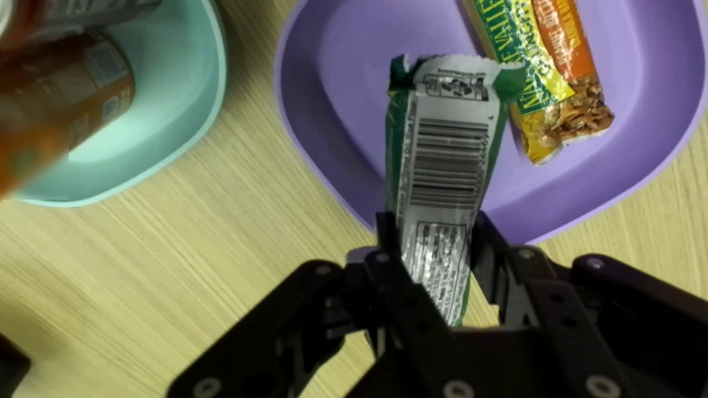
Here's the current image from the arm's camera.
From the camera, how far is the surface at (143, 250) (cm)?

30.7 centimetres.

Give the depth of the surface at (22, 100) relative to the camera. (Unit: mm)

151 millimetres.

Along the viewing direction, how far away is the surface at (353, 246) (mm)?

294 millimetres.

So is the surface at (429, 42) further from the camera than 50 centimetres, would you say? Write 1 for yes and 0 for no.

0

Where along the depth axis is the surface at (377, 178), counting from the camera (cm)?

25.7 centimetres.

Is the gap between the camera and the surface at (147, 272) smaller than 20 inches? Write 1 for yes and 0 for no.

1

